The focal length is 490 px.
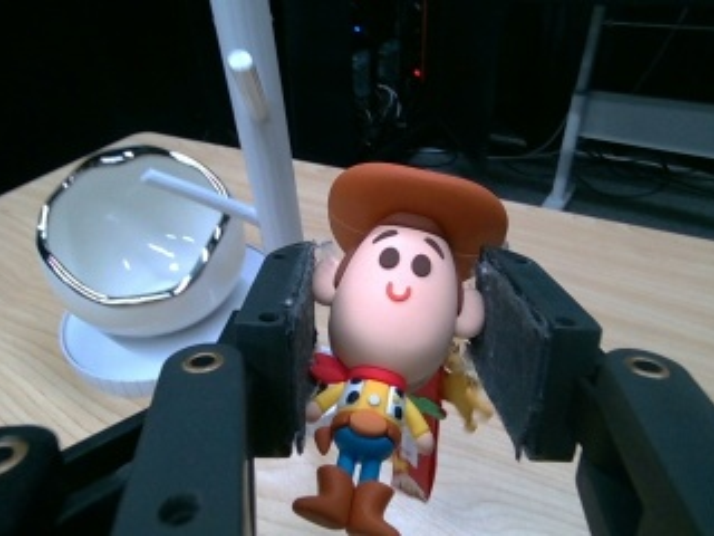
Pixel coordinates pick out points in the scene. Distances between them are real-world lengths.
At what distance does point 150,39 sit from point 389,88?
35.59 inches

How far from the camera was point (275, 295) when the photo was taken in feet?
0.263

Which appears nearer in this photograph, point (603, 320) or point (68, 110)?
point (603, 320)

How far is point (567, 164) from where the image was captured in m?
1.541

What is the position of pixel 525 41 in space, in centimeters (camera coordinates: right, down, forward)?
(64.8, -87.0, 185.4)

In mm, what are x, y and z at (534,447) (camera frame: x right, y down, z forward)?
(28, 28, 76)

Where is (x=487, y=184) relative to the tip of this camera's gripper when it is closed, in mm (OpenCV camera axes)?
(475, -316, 1682)

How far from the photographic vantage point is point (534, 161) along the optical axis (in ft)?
6.274

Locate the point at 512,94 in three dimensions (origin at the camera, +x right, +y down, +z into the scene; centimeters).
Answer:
(64.3, -71.6, 200.3)

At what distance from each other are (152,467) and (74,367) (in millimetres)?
330

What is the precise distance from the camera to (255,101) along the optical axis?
6.97 inches

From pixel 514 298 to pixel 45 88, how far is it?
47.46 inches

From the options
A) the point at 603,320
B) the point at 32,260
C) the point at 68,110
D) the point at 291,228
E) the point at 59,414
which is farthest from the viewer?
the point at 68,110

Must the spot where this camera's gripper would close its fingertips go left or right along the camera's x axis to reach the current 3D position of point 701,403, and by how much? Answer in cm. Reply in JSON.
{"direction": "right", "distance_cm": 3.3}

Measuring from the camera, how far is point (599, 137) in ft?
4.895

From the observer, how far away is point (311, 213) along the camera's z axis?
1.618ft

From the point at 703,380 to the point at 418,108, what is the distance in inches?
70.73

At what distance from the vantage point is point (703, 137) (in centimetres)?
134.6

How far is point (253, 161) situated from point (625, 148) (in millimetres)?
1995

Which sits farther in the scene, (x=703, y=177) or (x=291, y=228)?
(x=703, y=177)

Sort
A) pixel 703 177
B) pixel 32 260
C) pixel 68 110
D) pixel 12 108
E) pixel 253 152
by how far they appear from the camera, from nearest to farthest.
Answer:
1. pixel 253 152
2. pixel 32 260
3. pixel 12 108
4. pixel 68 110
5. pixel 703 177

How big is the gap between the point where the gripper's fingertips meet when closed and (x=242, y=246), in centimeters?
24.4

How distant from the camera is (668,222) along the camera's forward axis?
1.535 meters

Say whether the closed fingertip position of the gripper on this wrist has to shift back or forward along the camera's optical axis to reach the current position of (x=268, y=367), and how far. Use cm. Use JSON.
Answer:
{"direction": "back", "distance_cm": 3.9}

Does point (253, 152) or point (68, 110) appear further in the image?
point (68, 110)

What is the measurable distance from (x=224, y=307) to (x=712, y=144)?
1.516 metres

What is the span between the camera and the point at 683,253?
401mm
